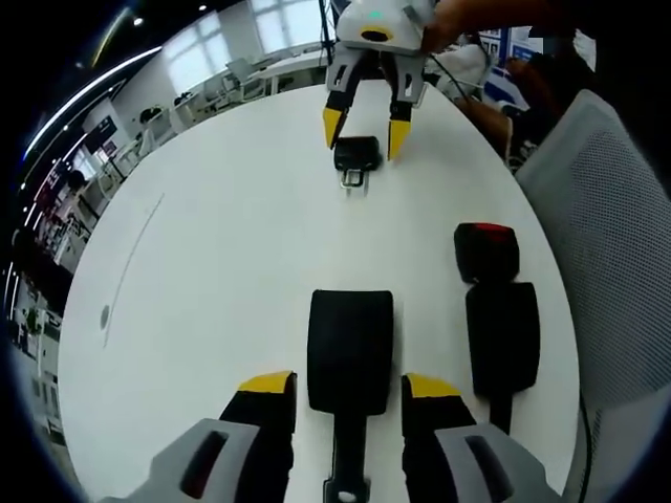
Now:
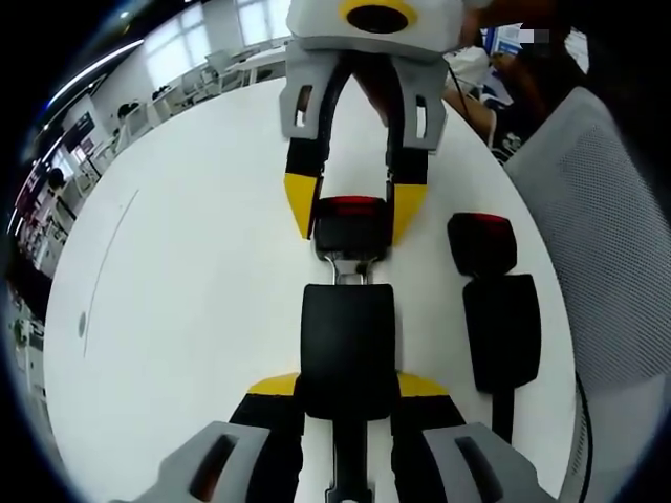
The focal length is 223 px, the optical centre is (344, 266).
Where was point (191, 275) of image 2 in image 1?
[213, 273]
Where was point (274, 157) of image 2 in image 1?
[293, 167]
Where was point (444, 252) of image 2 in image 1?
[449, 259]
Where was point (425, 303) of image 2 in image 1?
[428, 307]
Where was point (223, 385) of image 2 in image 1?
[236, 374]
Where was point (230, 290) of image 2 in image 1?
[248, 289]
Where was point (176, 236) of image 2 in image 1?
[200, 237]
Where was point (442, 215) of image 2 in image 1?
[449, 224]
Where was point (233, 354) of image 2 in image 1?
[247, 347]
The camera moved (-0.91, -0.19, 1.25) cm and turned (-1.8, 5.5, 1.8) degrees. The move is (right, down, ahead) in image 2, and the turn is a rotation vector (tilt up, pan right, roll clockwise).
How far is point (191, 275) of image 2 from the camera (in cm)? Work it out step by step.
In image 1: (213, 273)
Lens distortion: too large to triangulate
Depth ~ 16.1 cm
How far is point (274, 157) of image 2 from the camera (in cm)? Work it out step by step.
In image 1: (293, 167)
Lens distortion: too large to triangulate
Depth ~ 22.3 cm
